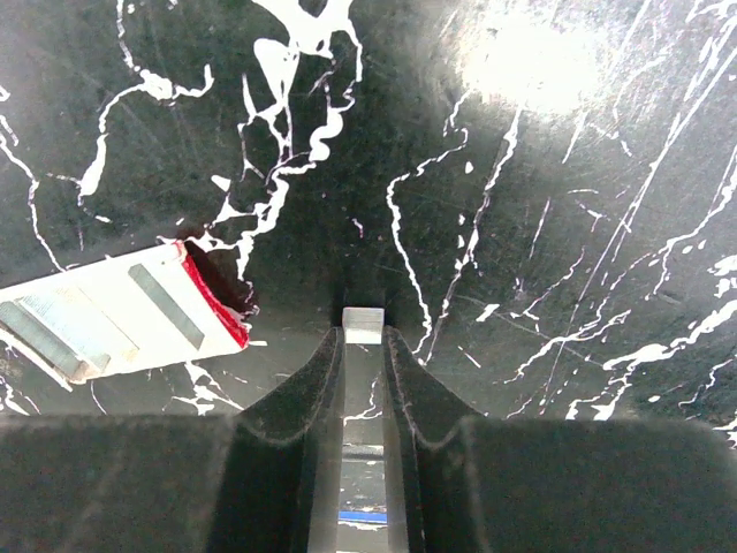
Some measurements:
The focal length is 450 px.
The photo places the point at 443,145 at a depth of 0.107 metres.
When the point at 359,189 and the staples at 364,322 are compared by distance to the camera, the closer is the point at 359,189.
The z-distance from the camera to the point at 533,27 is 0.089 metres.
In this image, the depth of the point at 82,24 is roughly 0.091 metres.
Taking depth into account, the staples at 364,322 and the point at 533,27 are 0.093 metres apart.
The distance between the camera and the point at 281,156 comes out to 0.109 metres.
